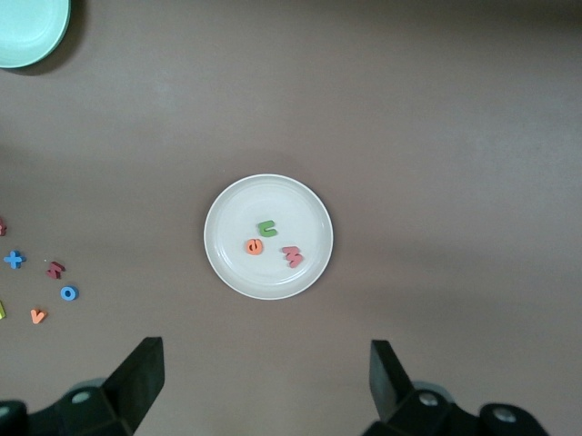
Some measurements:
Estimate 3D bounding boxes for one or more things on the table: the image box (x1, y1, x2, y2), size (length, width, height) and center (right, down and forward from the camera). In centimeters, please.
1. white plate: [204, 174, 333, 300]; [19.4, 19.4, 2.0]; [-3.5, 3.2, 55.6] cm

